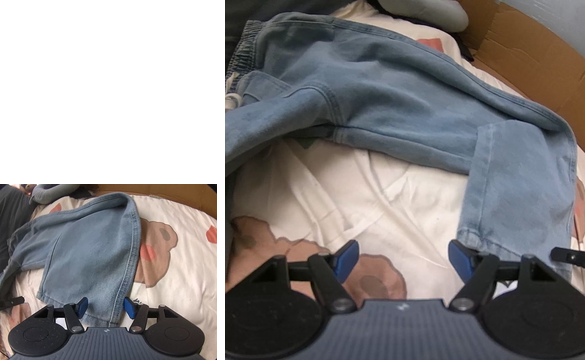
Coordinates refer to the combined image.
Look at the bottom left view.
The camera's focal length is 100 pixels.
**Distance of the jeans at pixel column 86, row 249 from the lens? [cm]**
19.7

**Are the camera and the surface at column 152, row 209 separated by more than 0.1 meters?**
Yes

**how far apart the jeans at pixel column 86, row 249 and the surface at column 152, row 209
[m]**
0.205

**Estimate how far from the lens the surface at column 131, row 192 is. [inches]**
12.3

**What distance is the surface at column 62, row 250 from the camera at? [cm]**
22.1

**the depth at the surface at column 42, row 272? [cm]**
24.3

